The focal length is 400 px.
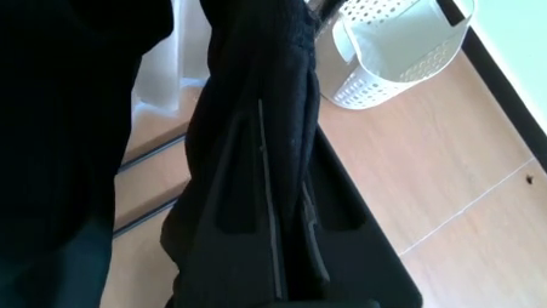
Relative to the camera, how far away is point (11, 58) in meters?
0.186

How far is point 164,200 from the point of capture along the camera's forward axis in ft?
3.838

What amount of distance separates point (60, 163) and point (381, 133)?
1.306 metres

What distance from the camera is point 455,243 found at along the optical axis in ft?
4.611

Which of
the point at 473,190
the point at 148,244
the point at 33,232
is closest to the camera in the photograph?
the point at 33,232

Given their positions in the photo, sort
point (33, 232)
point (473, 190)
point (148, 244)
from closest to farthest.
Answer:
point (33, 232) → point (148, 244) → point (473, 190)

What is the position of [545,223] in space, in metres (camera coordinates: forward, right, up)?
(1.509, 0.977, -0.249)

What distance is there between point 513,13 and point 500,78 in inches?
9.71

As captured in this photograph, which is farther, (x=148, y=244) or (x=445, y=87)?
(x=445, y=87)

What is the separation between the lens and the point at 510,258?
4.731ft

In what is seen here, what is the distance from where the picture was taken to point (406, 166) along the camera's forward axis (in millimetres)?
1424

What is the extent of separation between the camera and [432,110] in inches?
59.08

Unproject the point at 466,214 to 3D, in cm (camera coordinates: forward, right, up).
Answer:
(144.3, 67.0, -20.7)

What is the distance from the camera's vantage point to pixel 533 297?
1425 mm

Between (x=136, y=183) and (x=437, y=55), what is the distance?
3.272 ft

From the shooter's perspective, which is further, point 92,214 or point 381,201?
point 381,201

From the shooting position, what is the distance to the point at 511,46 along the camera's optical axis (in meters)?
1.436

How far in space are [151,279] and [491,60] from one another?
1416 millimetres

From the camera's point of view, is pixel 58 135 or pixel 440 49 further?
pixel 440 49

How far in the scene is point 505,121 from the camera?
5.145ft

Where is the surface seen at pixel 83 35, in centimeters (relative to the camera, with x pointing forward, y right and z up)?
(20.7, -10.5, 6.5)

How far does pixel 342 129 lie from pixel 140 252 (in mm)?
771

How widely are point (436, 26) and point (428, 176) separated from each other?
51.3cm
